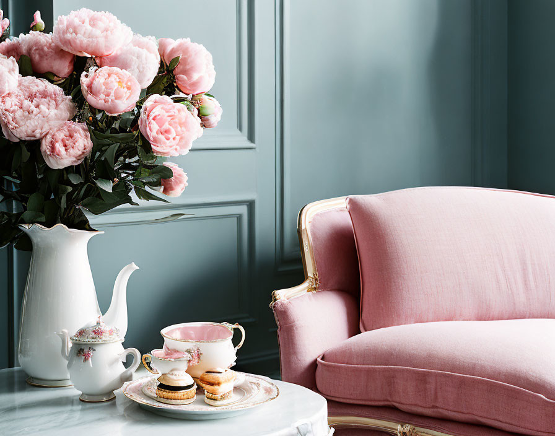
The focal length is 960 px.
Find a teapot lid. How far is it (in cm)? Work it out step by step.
Position in the image: (96, 332)
Edges: (69, 338), (119, 331)
Size in pixels = √((119 − 69)² + (338 − 331)²) = 50 px
True size ≈ 7.7 cm
Depth = focal length × true size / size in pixels = 960 × 7.7 / 50 = 147.8 cm
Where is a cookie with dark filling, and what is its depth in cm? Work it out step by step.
Position in the image: (176, 389)
Edges: (156, 388), (196, 389)
Size in pixels = √((196 − 156)² + (389 − 388)²) = 40 px
True size ≈ 5.9 cm
Depth = focal length × true size / size in pixels = 960 × 5.9 / 40 = 141.6 cm
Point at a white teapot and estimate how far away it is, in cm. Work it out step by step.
Position in the image: (97, 360)
Edges: (85, 325), (111, 399)
Size in pixels = √((111 − 85)² + (399 − 325)²) = 78 px
True size ≈ 12.0 cm
Depth = focal length × true size / size in pixels = 960 × 12.0 / 78 = 147.7 cm
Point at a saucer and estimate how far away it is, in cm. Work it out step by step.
Position in the image: (200, 409)
Edges: (128, 397), (277, 396)
Size in pixels = √((277 − 128)² + (397 − 396)²) = 149 px
True size ≈ 22.5 cm
Depth = focal length × true size / size in pixels = 960 × 22.5 / 149 = 145.0 cm
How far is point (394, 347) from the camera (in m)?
1.873
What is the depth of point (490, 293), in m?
2.121
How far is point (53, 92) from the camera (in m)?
1.442
